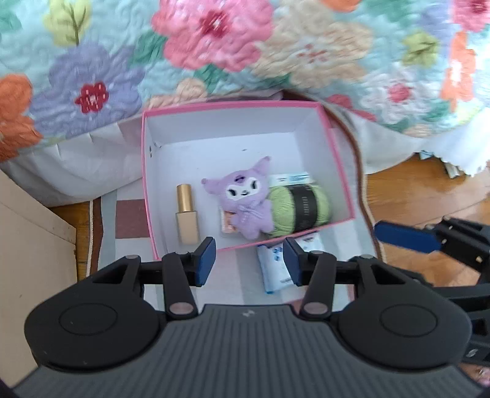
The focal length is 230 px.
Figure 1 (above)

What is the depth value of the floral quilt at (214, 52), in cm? The camera depth at the floral quilt at (214, 52) is 28.1 cm.
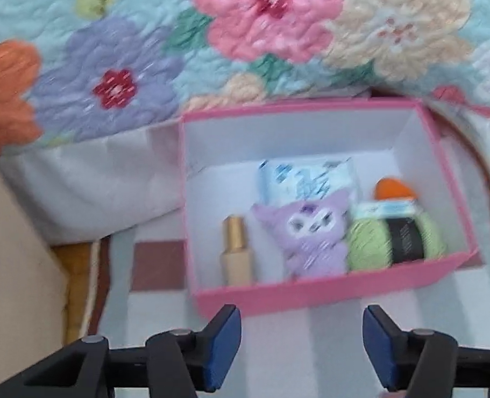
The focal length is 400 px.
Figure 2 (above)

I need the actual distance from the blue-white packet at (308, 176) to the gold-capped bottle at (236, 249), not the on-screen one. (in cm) The real-world distance between the blue-white packet at (308, 176) and the gold-capped bottle at (236, 249) is approximately 14.8 cm.
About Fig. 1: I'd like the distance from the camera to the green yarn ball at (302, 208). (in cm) Relative to the camera, the green yarn ball at (302, 208) sits at a depth of 34.0 cm.
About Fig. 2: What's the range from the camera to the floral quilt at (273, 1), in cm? The floral quilt at (273, 1) has a depth from the camera of 39.1 cm.
